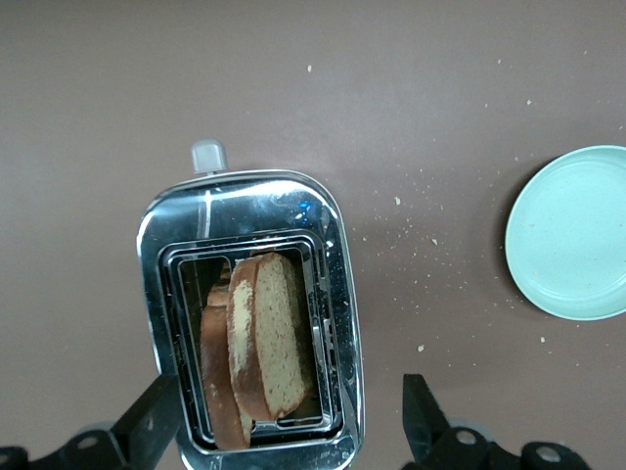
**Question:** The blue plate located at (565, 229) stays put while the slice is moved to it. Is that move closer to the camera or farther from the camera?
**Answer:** farther

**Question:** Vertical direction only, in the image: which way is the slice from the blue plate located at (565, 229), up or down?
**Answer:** down

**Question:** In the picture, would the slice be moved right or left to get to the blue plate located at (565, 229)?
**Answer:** right

